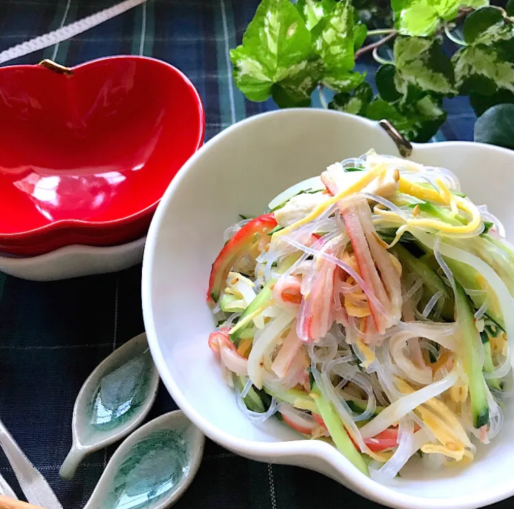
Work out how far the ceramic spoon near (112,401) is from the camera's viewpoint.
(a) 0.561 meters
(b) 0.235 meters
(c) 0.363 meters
c
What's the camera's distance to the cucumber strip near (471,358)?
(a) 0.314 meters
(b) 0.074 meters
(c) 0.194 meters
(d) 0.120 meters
a
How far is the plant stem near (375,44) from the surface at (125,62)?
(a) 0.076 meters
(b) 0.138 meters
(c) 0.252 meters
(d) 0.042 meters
b
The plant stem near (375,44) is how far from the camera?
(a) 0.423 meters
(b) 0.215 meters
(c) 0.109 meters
a
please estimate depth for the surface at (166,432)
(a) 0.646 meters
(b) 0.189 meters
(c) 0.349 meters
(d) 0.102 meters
c
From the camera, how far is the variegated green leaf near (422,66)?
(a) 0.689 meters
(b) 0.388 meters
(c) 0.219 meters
b
